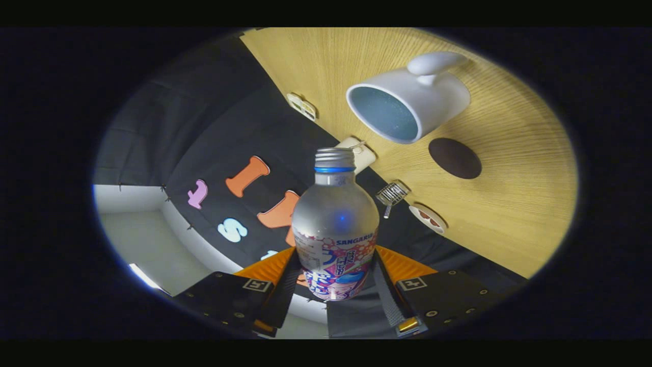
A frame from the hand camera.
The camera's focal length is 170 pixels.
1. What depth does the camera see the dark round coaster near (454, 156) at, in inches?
The depth is 8.0 in.
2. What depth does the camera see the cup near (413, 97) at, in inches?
The depth is 3.3 in.
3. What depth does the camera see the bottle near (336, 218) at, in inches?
The depth is 3.9 in.
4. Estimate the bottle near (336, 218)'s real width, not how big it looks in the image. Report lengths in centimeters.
I'd say 6.0 cm.
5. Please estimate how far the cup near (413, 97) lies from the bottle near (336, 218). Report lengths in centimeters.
I get 10.4 cm.
